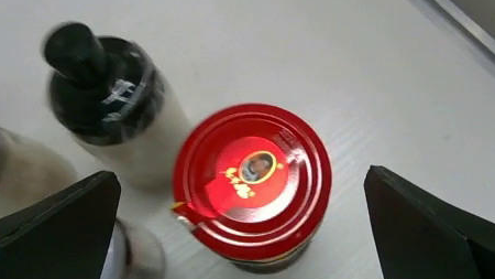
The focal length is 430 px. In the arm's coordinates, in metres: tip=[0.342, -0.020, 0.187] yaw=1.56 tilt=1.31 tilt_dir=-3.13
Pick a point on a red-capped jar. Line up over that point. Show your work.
Red-capped jar: at (253, 197)
Where the gripper would land: (249, 199)
Gap right in the image ≈ 0.002 m
Gap up in the image ≈ 0.001 m
Image right, in the arm's axes = (cos(yaw), sin(yaw)) = (cos(1.56), sin(1.56)) = (0.011, 1.000)
Image up, in the arm's axes = (-sin(yaw), cos(yaw)) = (-1.000, 0.011)
Move = gap right · image right + gap up · image up = 0.002 · (0.011, 1.000) + 0.001 · (-1.000, 0.011) = (-0.001, 0.002) m
Target = tip + move = (0.342, -0.020) + (-0.001, 0.002) = (0.341, -0.018) m
Length of the move = √((-0.001)² + 0.002²) = 0.002 m
Lined up already (within 0.02 m)? 0.002 < 0.02, so yes
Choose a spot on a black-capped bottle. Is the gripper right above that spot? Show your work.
Black-capped bottle: at (106, 92)
Where the gripper would land: (249, 199)
Gap right in the image ≈ -0.074 m
Gap up in the image ≈ 0.062 m
Image right, in the arm's axes = (cos(yaw), sin(yaw)) = (cos(1.56), sin(1.56)) = (0.011, 1.000)
Image up, in the arm's axes = (-sin(yaw), cos(yaw)) = (-1.000, 0.011)
Move = gap right · image right + gap up · image up = -0.074 · (0.011, 1.000) + 0.062 · (-1.000, 0.011) = (-0.063, -0.073) m
Target = tip + move = (0.342, -0.020) + (-0.063, -0.073) = (0.279, -0.093) m
Length of the move = √((-0.063)² + (-0.073)²) = 0.096 m
Lined up (within 0.02 m)? 0.096 ≥ 0.02, so no
